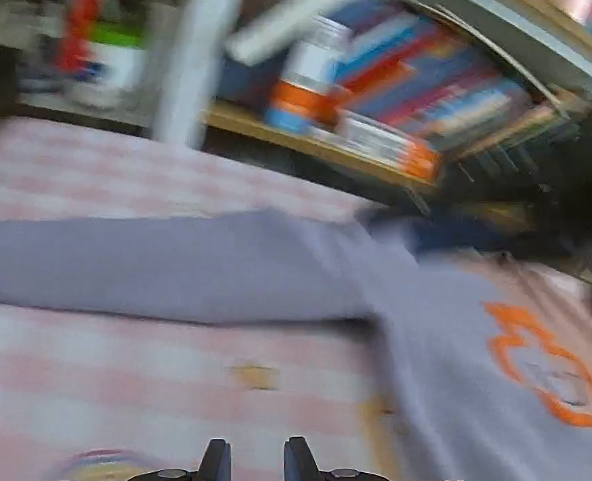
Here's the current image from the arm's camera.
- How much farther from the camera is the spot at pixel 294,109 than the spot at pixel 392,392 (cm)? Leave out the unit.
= 28.0
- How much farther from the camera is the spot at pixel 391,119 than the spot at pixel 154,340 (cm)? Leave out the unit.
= 38.1
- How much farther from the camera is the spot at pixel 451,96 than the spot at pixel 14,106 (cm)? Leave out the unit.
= 14.6
